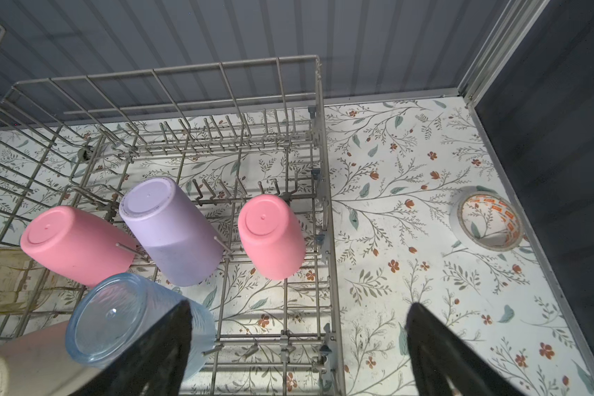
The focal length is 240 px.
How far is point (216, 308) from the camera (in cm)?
35.6
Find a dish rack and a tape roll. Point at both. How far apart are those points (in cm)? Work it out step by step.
Dish rack: at (91, 163), depth ≈ 40.8 cm
Tape roll: at (485, 223), depth ≈ 37.6 cm
Gap across the image ≈ 66.5 cm
Depth gap = 40.8 - 37.6 = 3.2 cm
Total distance = sqrt(gap across the image^2 + depth gap^2) = sqrt(66.5^2 + 3.2^2) = 66.6 cm
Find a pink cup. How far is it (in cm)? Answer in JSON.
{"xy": [70, 240], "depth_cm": 27.7}
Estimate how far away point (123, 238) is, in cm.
34.9
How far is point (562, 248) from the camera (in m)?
0.36
